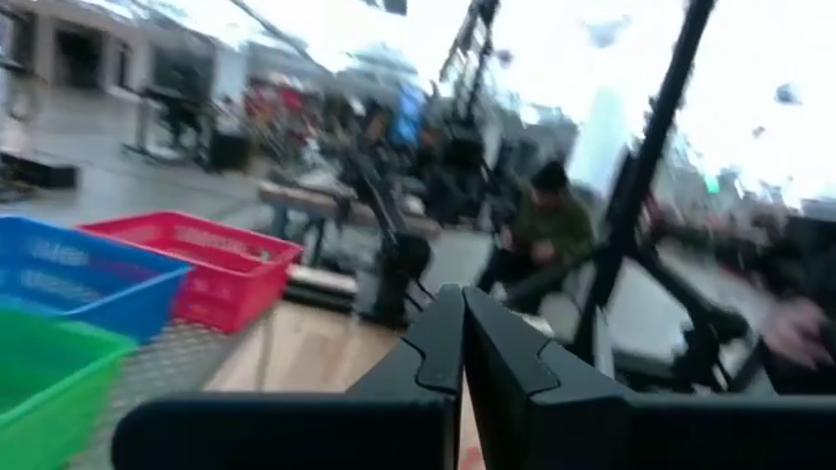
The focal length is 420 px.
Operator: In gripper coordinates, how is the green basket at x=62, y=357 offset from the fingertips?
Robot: Left 19.3 centimeters, down 7.4 centimeters, forward 8.2 centimeters
